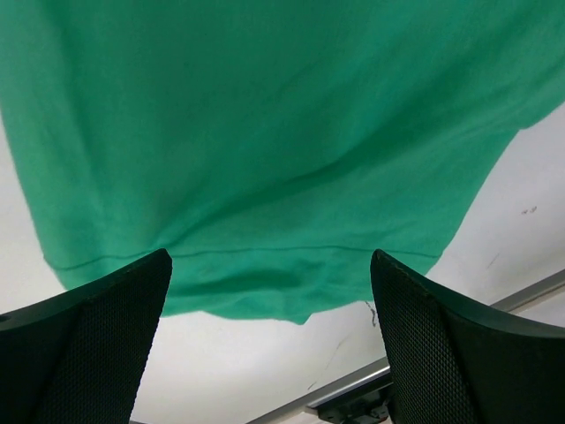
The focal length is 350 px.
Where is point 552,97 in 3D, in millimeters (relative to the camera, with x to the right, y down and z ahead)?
(122, -53, 155)

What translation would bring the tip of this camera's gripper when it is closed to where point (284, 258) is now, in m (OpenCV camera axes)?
(0.007, 0.008, 0.052)

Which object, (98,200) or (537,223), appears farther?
(537,223)

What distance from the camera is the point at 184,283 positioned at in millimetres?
198

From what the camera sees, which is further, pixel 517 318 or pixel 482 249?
pixel 482 249

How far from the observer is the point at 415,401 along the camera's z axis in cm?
9.7

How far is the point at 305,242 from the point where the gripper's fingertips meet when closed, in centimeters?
5.0

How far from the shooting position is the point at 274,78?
13.6 cm

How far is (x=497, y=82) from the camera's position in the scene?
147mm

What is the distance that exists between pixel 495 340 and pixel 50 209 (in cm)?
18.1

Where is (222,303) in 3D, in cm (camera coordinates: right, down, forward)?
(-3.5, 5.2, 20.4)

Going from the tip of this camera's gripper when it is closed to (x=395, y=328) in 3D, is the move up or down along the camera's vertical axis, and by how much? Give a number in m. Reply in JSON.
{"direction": "down", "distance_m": 0.020}

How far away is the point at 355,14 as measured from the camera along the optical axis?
0.407 ft

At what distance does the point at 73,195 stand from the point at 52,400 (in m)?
0.11

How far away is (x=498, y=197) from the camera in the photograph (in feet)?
0.65

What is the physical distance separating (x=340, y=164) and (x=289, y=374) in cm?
22.7

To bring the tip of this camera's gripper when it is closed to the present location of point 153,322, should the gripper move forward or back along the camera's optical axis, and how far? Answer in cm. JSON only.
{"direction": "back", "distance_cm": 2.1}

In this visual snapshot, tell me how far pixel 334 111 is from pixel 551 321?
27.0 cm

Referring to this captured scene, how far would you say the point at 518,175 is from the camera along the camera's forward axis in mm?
188

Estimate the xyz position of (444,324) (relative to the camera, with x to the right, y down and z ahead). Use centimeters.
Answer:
(3.7, 2.5, 7.9)

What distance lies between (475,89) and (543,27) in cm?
3.0

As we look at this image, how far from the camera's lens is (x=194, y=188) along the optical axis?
0.17 metres

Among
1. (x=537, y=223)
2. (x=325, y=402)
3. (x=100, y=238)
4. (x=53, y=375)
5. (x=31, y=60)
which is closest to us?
(x=53, y=375)

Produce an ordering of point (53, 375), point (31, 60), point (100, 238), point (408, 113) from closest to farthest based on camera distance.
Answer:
point (53, 375) < point (31, 60) < point (408, 113) < point (100, 238)

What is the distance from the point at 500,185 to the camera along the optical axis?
19.2 centimetres

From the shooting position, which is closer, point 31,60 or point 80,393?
point 80,393

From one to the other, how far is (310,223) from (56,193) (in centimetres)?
12.4
